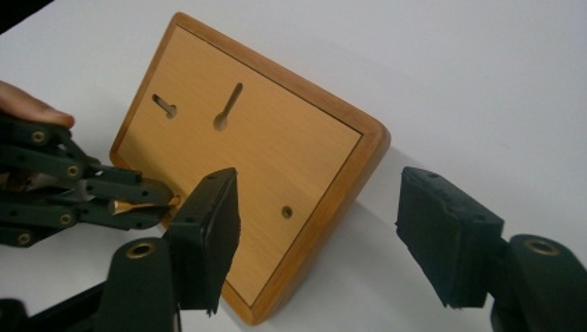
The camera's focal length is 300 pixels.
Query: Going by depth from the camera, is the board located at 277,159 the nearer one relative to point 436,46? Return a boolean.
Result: true
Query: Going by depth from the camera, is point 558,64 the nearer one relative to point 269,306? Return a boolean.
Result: false
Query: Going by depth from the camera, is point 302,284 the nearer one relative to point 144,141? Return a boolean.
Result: true
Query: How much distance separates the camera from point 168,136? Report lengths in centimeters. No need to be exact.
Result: approximately 20 cm
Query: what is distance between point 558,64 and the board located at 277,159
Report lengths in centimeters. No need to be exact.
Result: approximately 21 cm
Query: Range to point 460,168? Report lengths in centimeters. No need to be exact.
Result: approximately 19 cm
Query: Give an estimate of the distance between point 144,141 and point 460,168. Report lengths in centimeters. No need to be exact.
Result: approximately 21 cm
